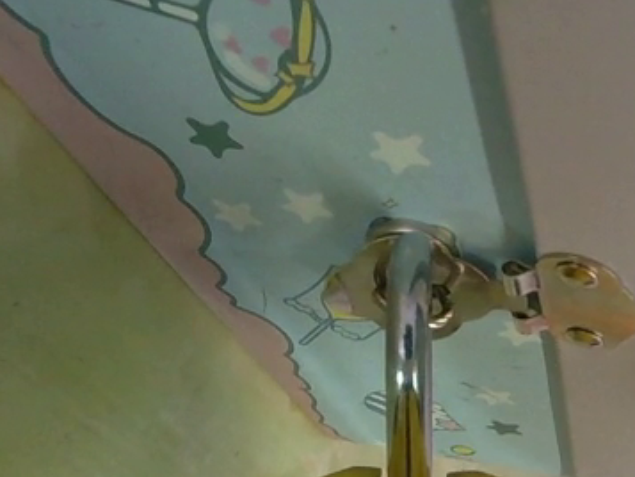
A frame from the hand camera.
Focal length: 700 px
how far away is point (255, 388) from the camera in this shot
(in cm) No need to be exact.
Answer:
14 cm
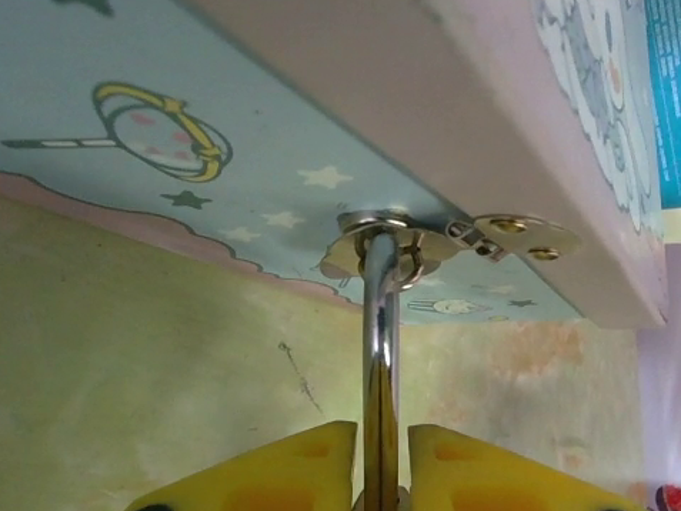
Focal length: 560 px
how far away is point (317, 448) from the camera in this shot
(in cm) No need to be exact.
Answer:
8 cm
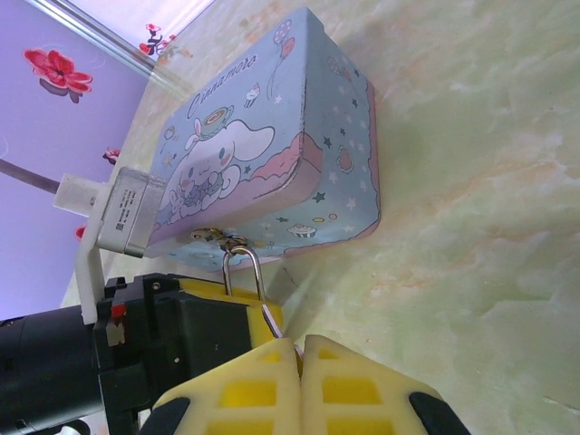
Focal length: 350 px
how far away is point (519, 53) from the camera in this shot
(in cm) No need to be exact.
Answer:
19 cm
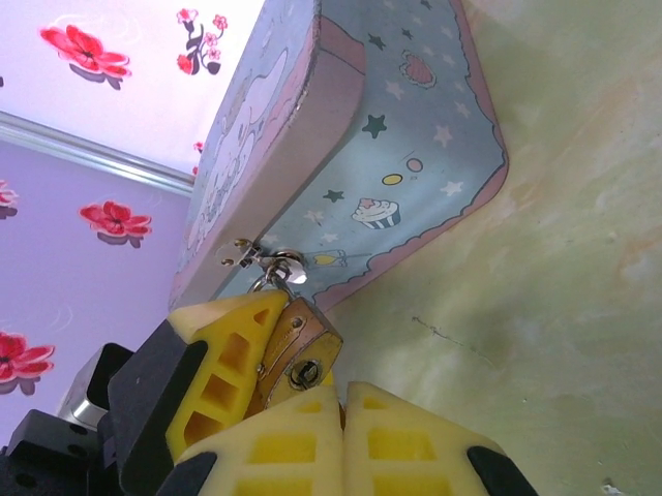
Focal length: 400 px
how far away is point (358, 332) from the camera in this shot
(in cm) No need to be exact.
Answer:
19 cm
